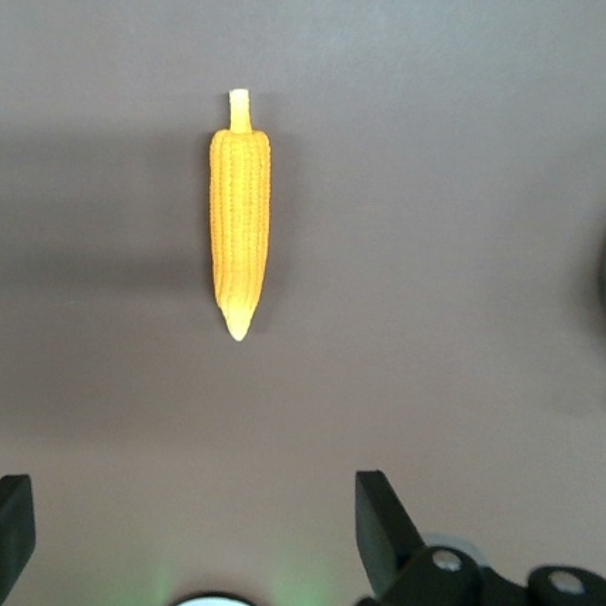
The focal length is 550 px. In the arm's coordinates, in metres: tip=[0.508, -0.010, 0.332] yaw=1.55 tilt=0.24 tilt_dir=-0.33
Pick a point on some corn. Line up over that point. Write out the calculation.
Corn: at (239, 214)
Spot straight below the gripper: (242, 231)
Error right in the image ≈ -0.001 m
Error up in the image ≈ 0.015 m
Image right, in the arm's axes = (cos(yaw), sin(yaw)) = (cos(1.55), sin(1.55)) = (0.021, 1.000)
Image up, in the arm's axes = (-sin(yaw), cos(yaw)) = (-1.000, 0.021)
Move = error right × image right + error up × image up = -0.001 × (0.021, 1.000) + 0.015 × (-1.000, 0.021) = (-0.015, -0.001) m
New position = tip + move = (0.508, -0.010) + (-0.015, -0.001) = (0.493, -0.011) m
Distance to move = √((-0.015)² + (-0.001)²) = 0.015 m
Lined up before the move (within 0.02 m)? 0.015 < 0.02, so yes
